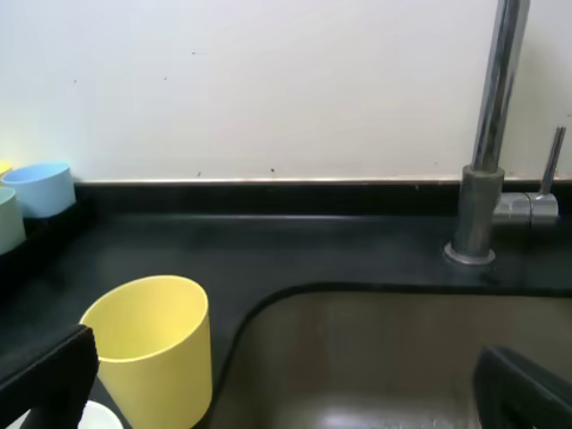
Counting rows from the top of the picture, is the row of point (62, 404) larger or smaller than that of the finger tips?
larger
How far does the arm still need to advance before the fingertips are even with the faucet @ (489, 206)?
10.3 inches
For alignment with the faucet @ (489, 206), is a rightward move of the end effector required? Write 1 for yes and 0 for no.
1
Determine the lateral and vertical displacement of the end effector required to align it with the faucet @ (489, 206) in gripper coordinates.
right: 7.4 inches / down: 3.4 inches
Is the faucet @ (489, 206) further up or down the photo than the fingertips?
up
